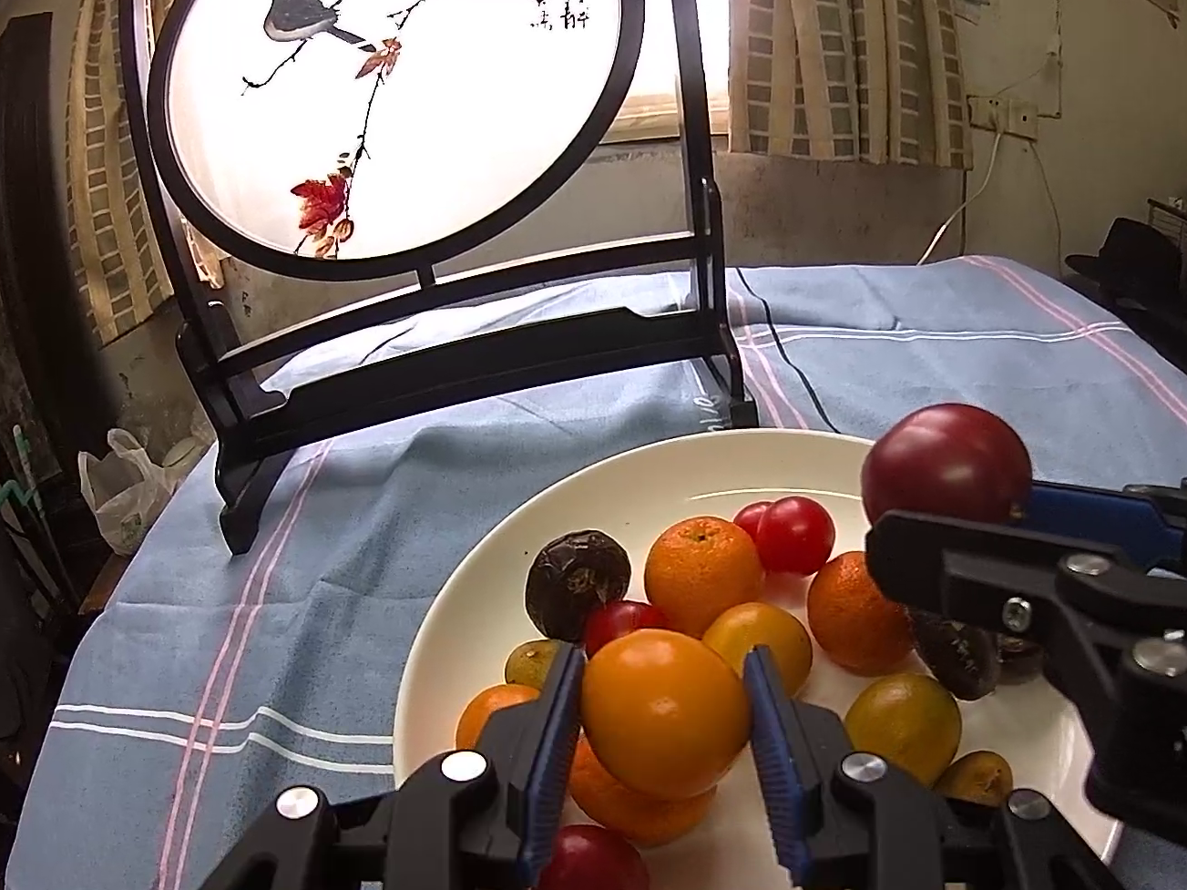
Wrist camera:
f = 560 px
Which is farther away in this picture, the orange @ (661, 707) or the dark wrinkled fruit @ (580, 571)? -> dark wrinkled fruit
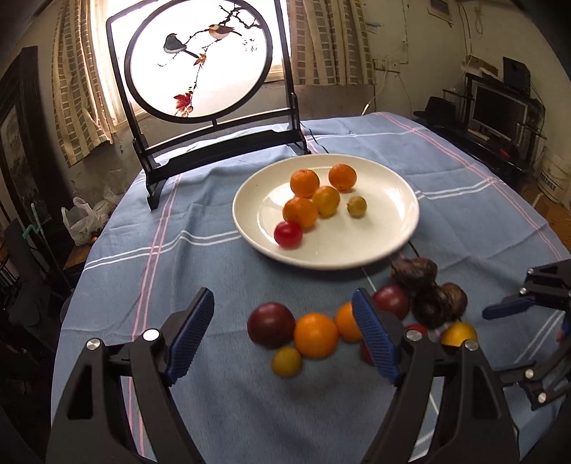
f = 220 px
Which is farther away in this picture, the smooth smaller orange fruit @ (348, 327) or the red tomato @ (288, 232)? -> red tomato
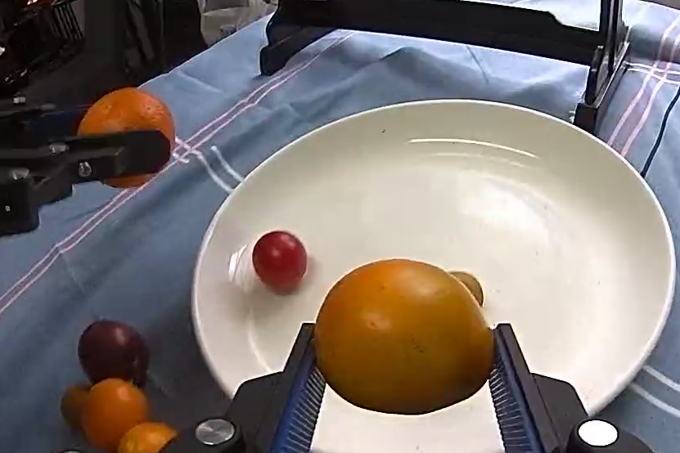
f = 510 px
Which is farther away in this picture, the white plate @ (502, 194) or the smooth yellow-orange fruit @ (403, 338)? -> white plate
